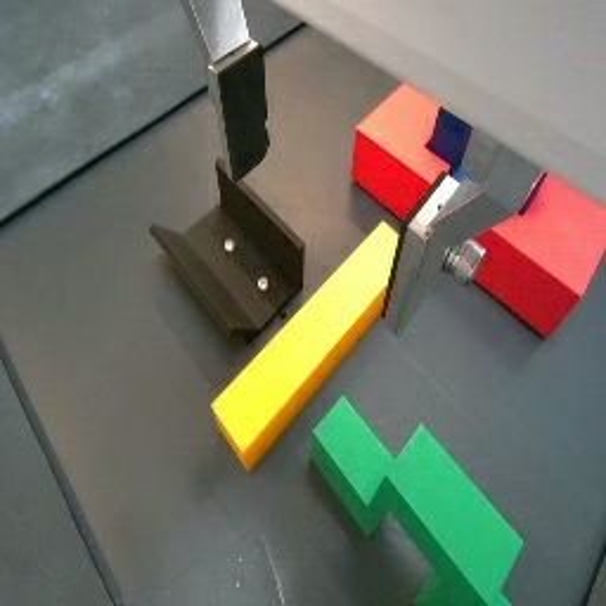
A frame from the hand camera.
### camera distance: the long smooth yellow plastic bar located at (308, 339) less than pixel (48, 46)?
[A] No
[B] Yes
[B]

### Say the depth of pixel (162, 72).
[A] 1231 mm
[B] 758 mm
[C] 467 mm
[C]

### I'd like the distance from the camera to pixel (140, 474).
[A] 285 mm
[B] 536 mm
[A]

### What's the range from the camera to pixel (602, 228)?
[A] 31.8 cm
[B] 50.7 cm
[A]

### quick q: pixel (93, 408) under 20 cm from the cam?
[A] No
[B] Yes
[A]

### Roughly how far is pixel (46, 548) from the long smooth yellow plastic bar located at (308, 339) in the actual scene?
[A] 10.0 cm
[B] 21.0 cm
[B]

